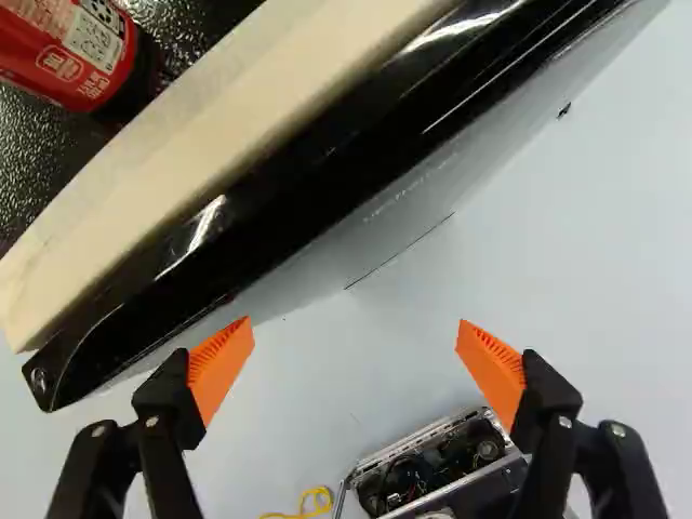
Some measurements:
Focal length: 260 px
what is distance of the surface at 640,317 to the camera
A rough figure will do. Reply in plain English.
The surface at 640,317 appears at a camera distance of 79 centimetres.
Pick the nearer of the surface at 506,388 and the surface at 500,223. Reply in plain English.
Looking at the surface at 506,388 and the surface at 500,223, what sits nearer the lens is the surface at 506,388.
Straight-line distance, the surface at 345,58 to the surface at 506,388? A rough figure will do. Reply in plain English.
A straight line from the surface at 345,58 to the surface at 506,388 would be 17 centimetres long.
The surface at 629,377 is how far from the camera? A rough figure will do. Reply in plain English.
Measured from the camera, the surface at 629,377 is 79 centimetres away.
Which sits closer to the camera, the surface at 230,328 or the surface at 345,58, in this frame? Reply in plain English.
Of the surface at 230,328 and the surface at 345,58, the lower depth value goes to the surface at 345,58.
How far is the surface at 425,435 from where the picture was taken? A rough figure will do. Reply in plain English.
Seen from the camera, the surface at 425,435 lies at a depth of 80 centimetres.
The surface at 640,317 from the surface at 629,377, distance? A rough figure will do. Reply in plain English.
The Euclidean distance from the surface at 640,317 to the surface at 629,377 measures 19 centimetres.
how far is it the surface at 230,328 to the surface at 425,435
A rough figure will do. Reply in plain English.
The surface at 425,435 lies at a distance from the surface at 230,328 of about 85 centimetres.
